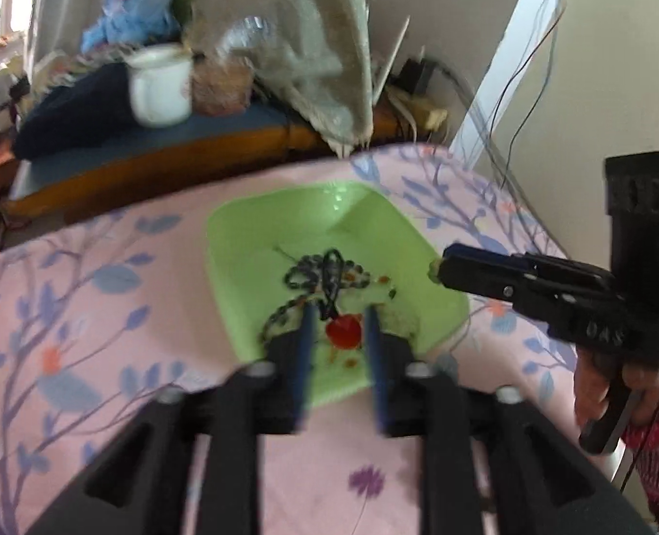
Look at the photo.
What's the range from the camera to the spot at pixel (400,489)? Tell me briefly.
Roughly 164 mm from the viewpoint.
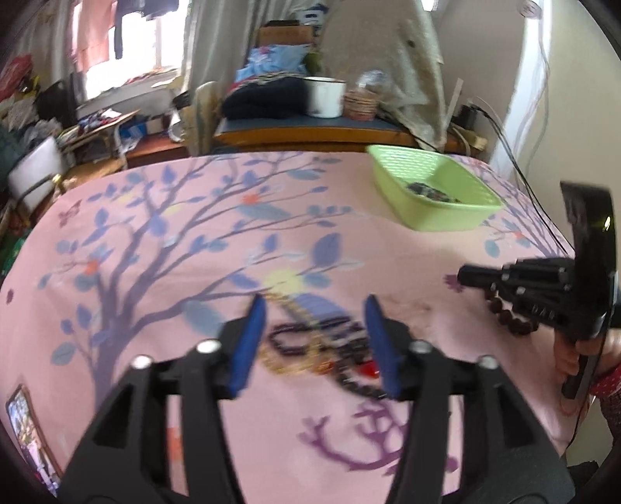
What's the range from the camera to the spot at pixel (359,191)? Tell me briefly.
Roughly 328 mm from the viewpoint.
